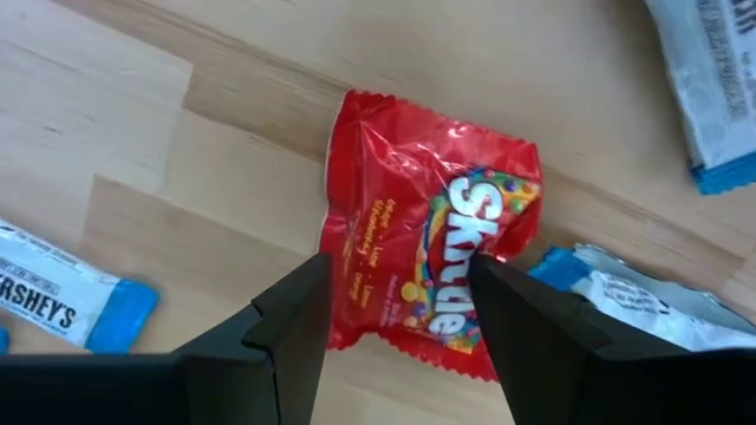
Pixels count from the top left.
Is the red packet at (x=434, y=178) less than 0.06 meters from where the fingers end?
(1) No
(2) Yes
(2) Yes
